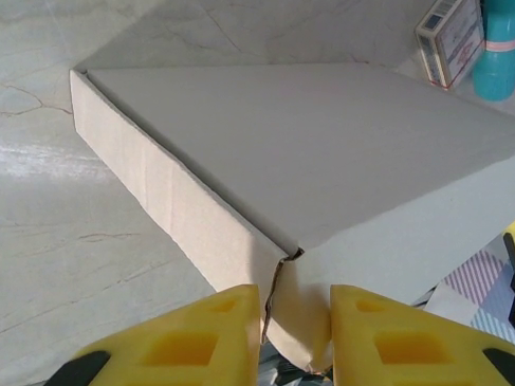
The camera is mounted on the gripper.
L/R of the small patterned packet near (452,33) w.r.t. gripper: right
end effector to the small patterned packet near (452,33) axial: 27 centimetres
